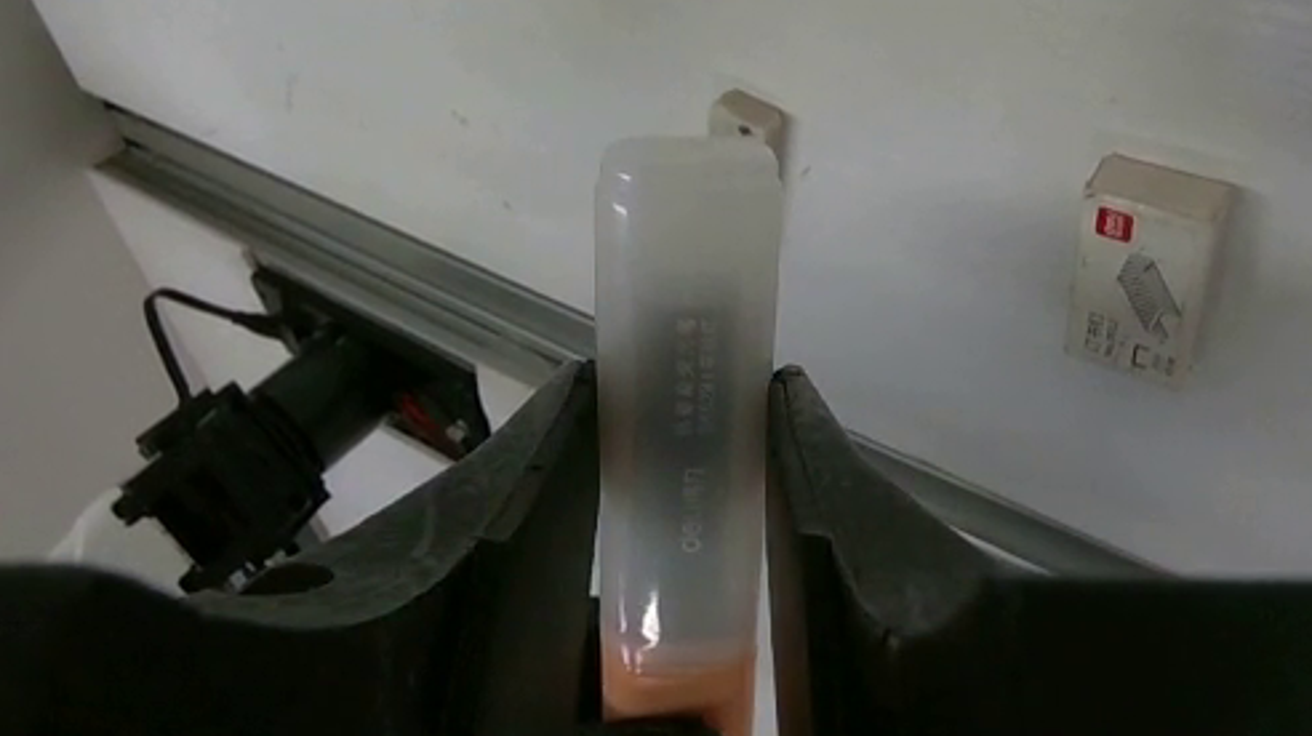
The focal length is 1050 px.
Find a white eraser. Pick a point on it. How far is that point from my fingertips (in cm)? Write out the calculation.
Where the fingertips would meet: at (683, 385), depth ~ 14.9 cm
White eraser: at (1156, 220), depth ~ 23.6 cm
Forward = object depth - fingertip depth = 23.6 - 14.9 = 8.7 cm
Right of the fingertips ~ 10.3 cm
Down from the fingertips ~ -2.6 cm
Total distance = sqrt(forward**2 + right**2 + down**2) = sqrt(8.7**2 + 10.3**2 + (-2.6)**2) = 13.7 cm
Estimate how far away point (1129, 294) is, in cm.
25.1
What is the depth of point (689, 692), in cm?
15.6
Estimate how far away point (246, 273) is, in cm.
65.1
